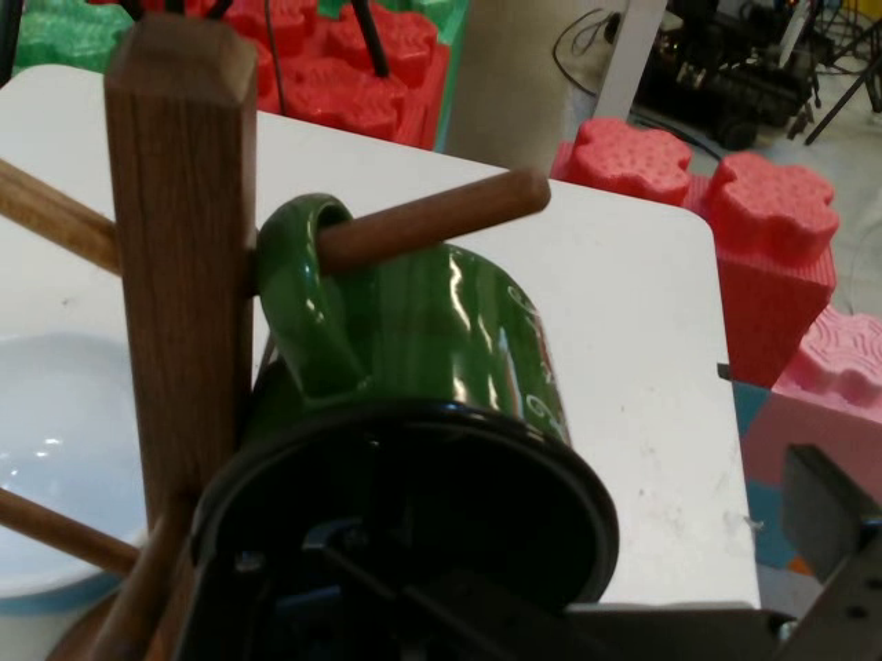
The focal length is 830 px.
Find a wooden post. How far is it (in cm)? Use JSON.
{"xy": [179, 83], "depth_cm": 13.3}
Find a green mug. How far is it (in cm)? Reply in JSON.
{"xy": [427, 324], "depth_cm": 17.6}
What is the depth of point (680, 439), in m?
0.519
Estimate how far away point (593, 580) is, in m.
0.180
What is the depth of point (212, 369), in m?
0.174
